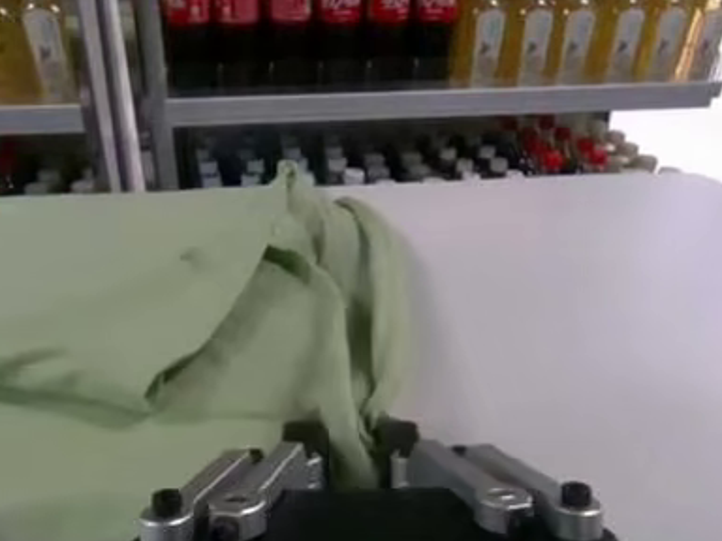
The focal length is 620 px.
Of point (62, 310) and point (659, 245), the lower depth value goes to point (62, 310).
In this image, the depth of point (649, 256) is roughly 36.1cm.
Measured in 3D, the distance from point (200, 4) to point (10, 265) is 64.3cm.
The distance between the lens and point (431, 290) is 31.8cm.
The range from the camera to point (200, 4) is 84.4cm.
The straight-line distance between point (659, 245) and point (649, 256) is 1.8cm.
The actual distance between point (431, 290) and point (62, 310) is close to 17.9cm.
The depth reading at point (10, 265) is 31.3cm.
